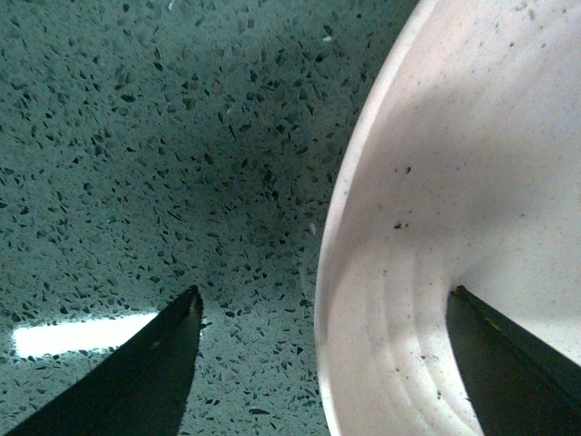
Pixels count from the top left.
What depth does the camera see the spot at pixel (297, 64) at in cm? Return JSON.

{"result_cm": 8.8}

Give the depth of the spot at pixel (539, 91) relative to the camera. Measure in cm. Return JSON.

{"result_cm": 8.9}

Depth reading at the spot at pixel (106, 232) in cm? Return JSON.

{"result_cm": 9.7}

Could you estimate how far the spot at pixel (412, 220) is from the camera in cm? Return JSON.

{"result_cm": 9.6}

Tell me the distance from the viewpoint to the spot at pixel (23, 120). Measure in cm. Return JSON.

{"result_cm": 8.9}

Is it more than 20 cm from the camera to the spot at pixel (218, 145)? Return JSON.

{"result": false}

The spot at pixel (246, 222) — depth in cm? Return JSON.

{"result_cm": 9.7}

